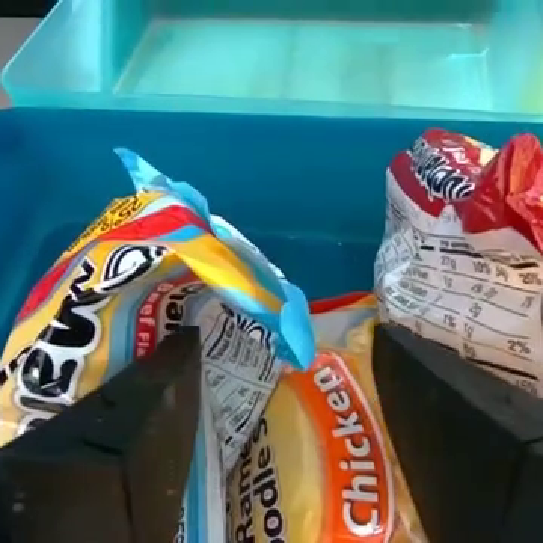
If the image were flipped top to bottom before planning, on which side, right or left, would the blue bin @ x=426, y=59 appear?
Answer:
Right.
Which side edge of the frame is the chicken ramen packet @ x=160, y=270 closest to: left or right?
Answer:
Left.
